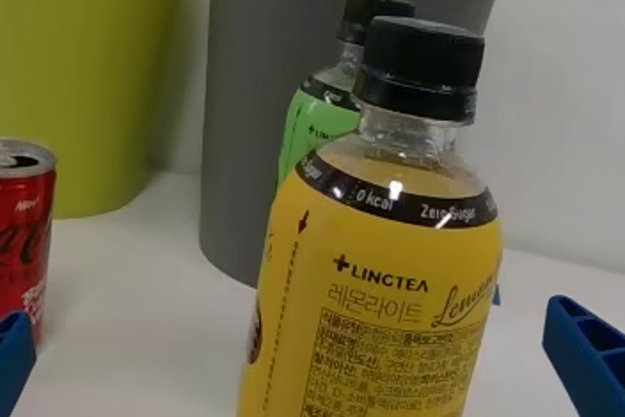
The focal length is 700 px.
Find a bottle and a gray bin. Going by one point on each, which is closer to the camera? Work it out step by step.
Bottle: pixel (377, 281), depth ≈ 16.2 cm
Gray bin: pixel (270, 16), depth ≈ 41.1 cm
Comparison: 16.2 < 41.1
Closer to the camera: bottle
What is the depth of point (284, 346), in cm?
17.6
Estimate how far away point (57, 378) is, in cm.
34.1
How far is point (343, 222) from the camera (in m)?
0.165
